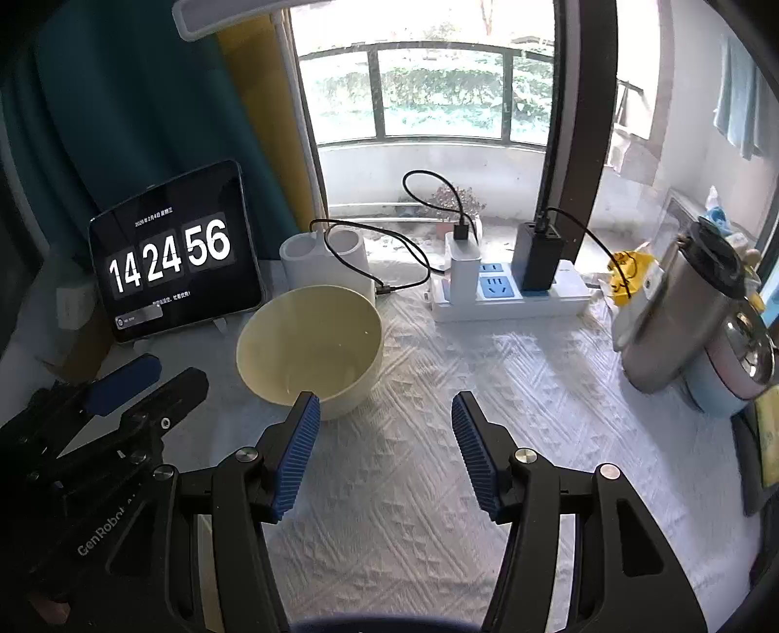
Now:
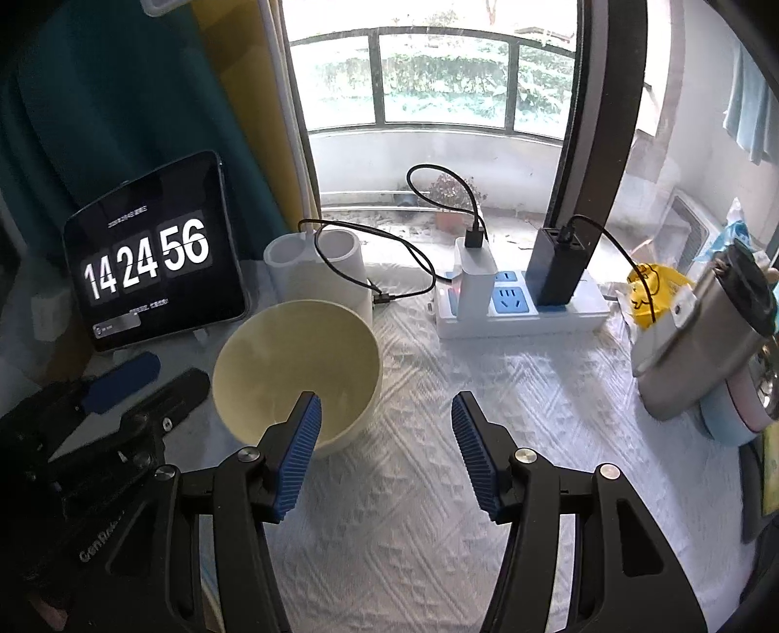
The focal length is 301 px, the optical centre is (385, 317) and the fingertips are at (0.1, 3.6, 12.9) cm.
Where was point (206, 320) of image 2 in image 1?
[224, 311]
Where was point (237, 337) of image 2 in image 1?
[255, 321]
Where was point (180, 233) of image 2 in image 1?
[204, 232]
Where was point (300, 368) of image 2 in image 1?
[312, 346]
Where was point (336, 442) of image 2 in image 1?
[341, 401]
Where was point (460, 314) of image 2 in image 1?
[452, 299]
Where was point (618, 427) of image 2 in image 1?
[603, 398]
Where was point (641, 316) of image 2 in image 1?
[619, 296]
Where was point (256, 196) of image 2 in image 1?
[272, 201]
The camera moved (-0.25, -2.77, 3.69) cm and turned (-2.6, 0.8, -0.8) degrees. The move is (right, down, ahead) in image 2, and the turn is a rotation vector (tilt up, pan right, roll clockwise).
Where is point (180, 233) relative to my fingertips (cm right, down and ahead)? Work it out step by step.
In image 1: (204, 232)
Lens distortion: large, but it has little effect on this depth
With the camera's turn undone = (204, 232) rotated by (2.6, -0.8, 0.8) degrees = (197, 214)
Shift in y = 214 − 233 = -19 px
Pixels from centre = 214 − 317 = -103 px
Depth = (focal length × move down − pixels from centre × move ahead) ÷ shift = (301 × (-2.77) − (-103) × 3.69) ÷ (-19) = (-833.77 − (-380.07)) ÷ (-19) = -453.7 ÷ (-19) = 23.9 cm
Right of the camera ≈ -20.3 cm
Down from the camera ≈ -8.3 cm
Offset = (right, down, depth) − fingertips = (-20.3, -8.3, 23.9) − (0.1, 3.6, 12.9) = (-20.4, -11.9, 11.0) cm
Would the fingertips close on that exact spot? no
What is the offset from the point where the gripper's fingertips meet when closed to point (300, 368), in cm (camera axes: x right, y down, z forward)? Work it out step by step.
In image 1: (312, 346)
Lens distortion: small
With the camera's turn undone = (312, 346) rotated by (2.6, -0.8, 0.8) degrees = (307, 331)
Shift in y = 331 − 368 = -37 px
Pixels from centre = 331 − 317 = 14 px
Depth = (focal length × move down − pixels from centre × move ahead) ÷ shift = (301 × (-2.77) − 14 × 3.69) ÷ (-37) = (-833.77 − 51.66) ÷ (-37) = -885.43 ÷ (-37) = 23.9 cm
Right of the camera ≈ -7.0 cm
Down from the camera ≈ 4.2 cm
Offset = (right, down, depth) − fingertips = (-7.0, 4.2, 23.9) − (0.1, 3.6, 12.9) = (-7.1, 0.6, 11.0) cm
Would the fingertips close on that exact spot? no
